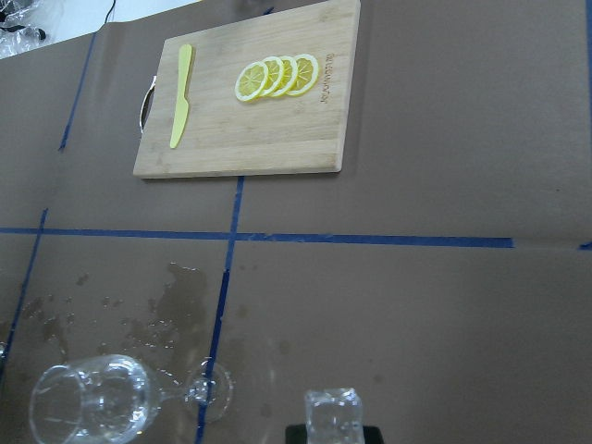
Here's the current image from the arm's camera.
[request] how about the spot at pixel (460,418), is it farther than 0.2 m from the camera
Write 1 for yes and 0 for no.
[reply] 1
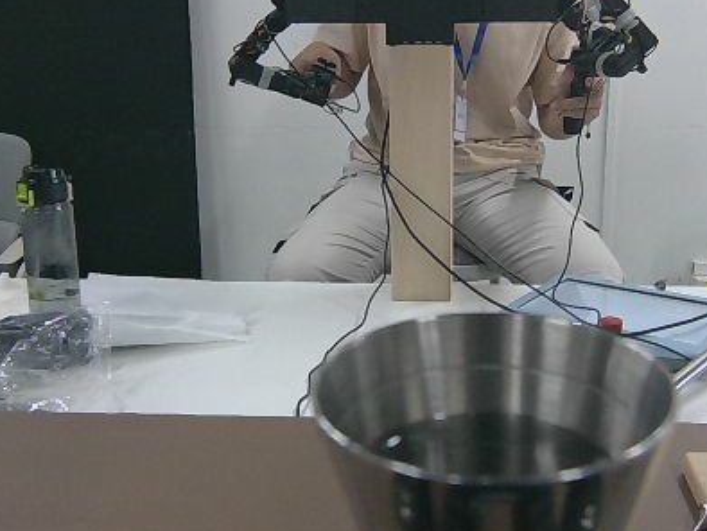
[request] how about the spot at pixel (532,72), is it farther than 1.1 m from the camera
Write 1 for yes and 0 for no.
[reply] 1
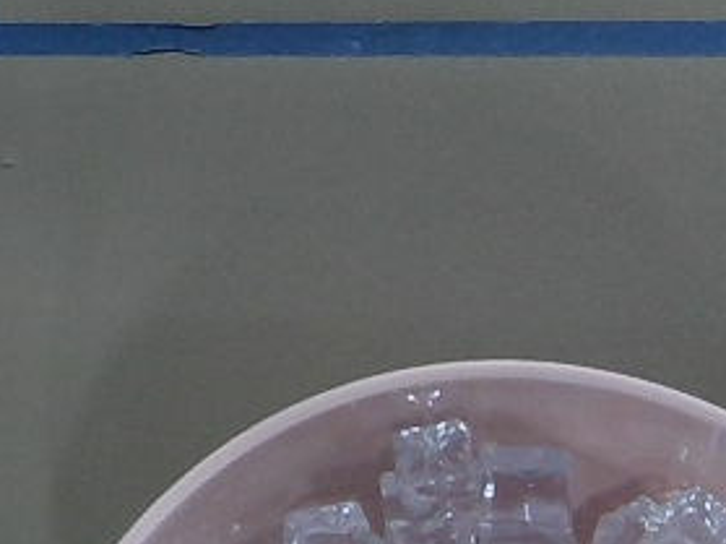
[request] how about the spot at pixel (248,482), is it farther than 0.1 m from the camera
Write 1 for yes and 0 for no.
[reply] 1
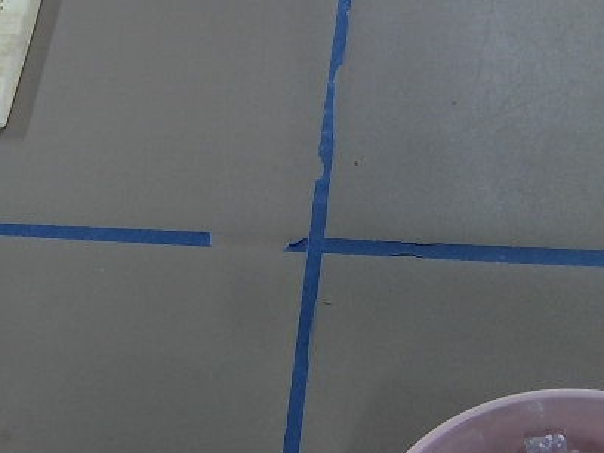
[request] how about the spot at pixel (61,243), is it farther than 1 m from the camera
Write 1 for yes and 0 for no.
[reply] 0
